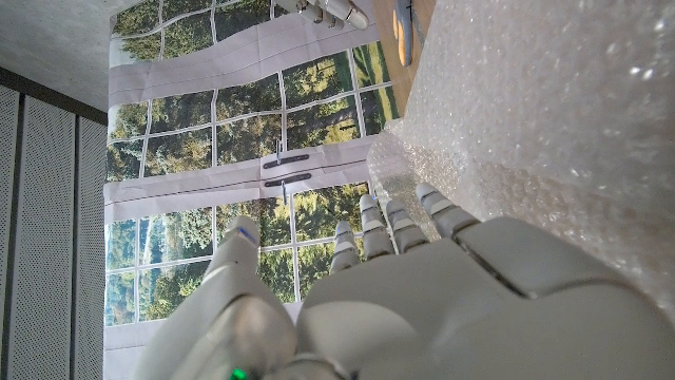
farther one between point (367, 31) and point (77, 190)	Point (77, 190).
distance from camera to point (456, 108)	19.5 cm.
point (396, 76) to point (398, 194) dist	27.6 cm.
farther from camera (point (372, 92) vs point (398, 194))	Point (372, 92).
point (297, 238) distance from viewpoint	55.0 cm.
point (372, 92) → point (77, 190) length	151.5 cm.
